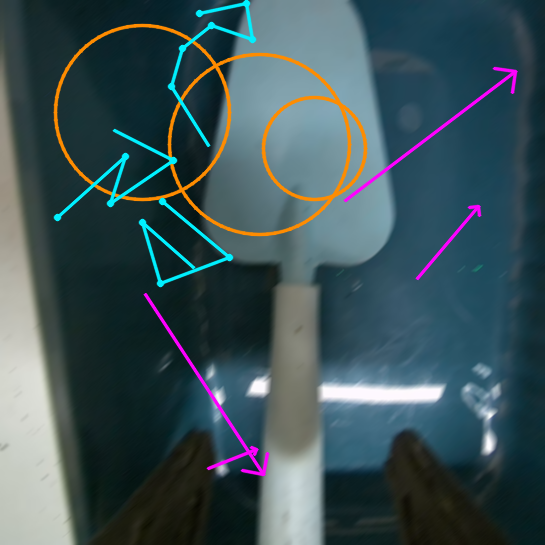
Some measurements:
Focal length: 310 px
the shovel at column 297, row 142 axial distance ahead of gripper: 6.1 cm.
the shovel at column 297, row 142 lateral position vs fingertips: 0.2 cm left.
